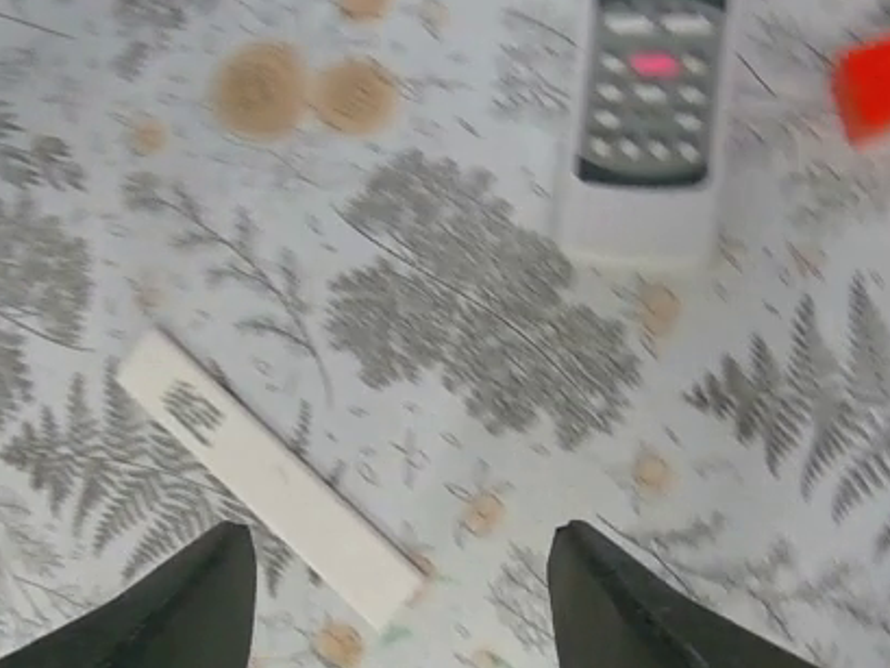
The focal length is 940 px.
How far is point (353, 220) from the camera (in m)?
0.365
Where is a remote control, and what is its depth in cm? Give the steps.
Location: (649, 131)
Edge pixels: (582, 69), (729, 86)
Apparent size = √((729 - 582)² + (86 - 69)²) = 148 px
True size ≈ 4.9 cm
Depth = focal length · true size / apparent size = 940 · 4.9 / 148 = 31.1 cm
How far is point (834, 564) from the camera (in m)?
0.319
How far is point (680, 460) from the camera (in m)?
0.333
